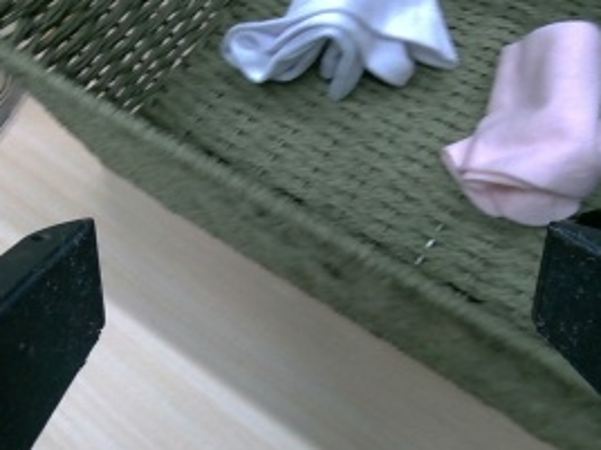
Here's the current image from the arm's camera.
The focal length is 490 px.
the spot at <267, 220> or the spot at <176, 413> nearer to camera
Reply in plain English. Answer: The spot at <267, 220> is in front.
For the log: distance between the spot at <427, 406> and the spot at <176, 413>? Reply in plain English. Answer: It's about 12.2 centimeters.
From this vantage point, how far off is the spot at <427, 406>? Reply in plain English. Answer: 23.7 centimeters.
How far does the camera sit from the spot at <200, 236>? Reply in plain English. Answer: About 27.2 centimeters from the camera.
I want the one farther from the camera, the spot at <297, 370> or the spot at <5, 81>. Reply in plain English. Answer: The spot at <5, 81> is further away.
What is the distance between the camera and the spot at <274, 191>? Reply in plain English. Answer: Approximately 27.2 centimeters.
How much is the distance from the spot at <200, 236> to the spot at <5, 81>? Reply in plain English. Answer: 18.4 centimeters or so.
